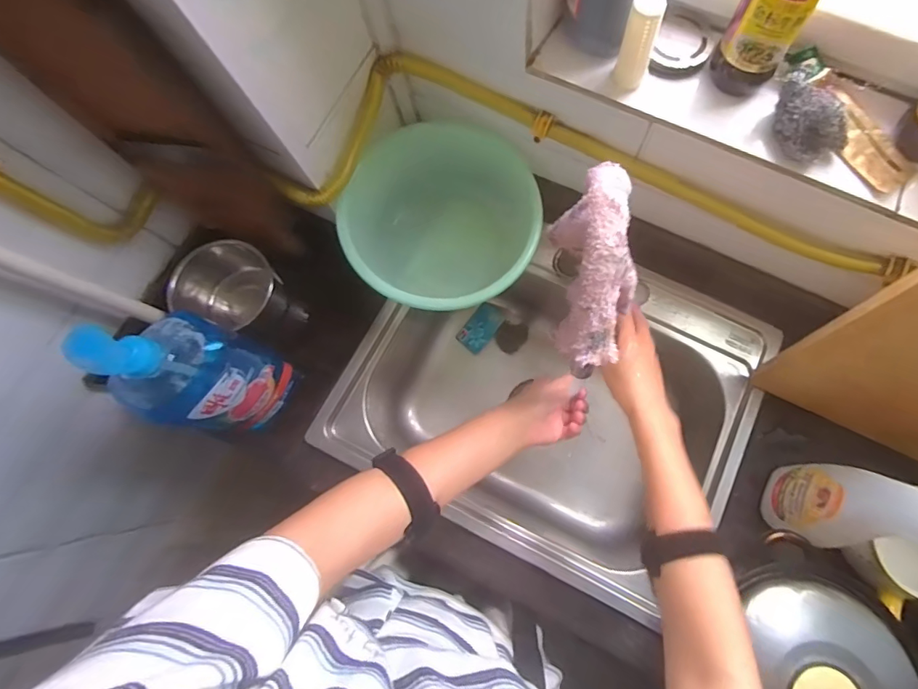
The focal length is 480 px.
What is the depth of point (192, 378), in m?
0.473
